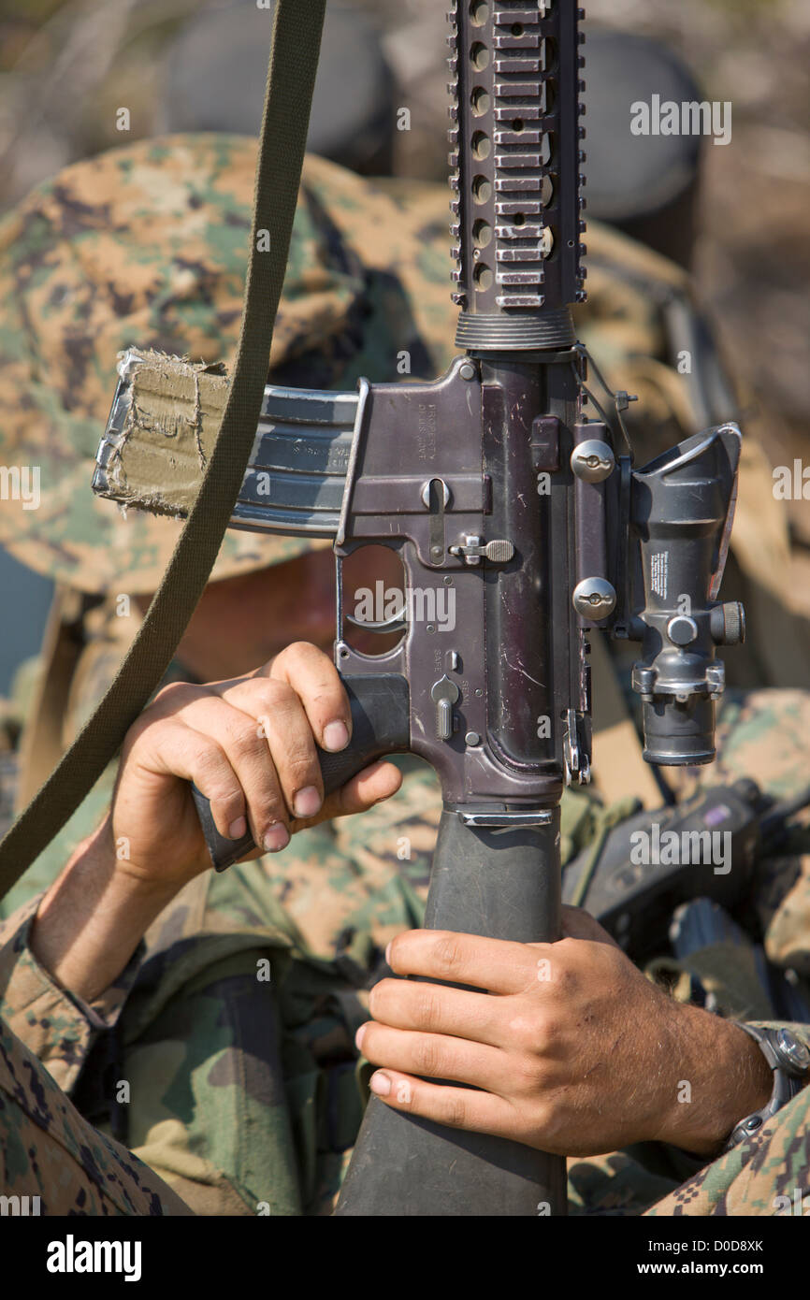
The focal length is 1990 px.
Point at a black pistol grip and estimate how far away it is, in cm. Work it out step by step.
Location: (345, 765)
Edge pixels: (209, 853), (407, 694)
Apparent span = √((407 − 209)² + (853 − 694)²) = 254 px
Actual span ≈ 11.0 cm
Depth = focal length × actual span ÷ apparent span = 1990 × 11.0 ÷ 254 = 86.2 cm
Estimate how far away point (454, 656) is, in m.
0.855
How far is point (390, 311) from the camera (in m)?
1.259
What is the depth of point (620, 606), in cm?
85.1
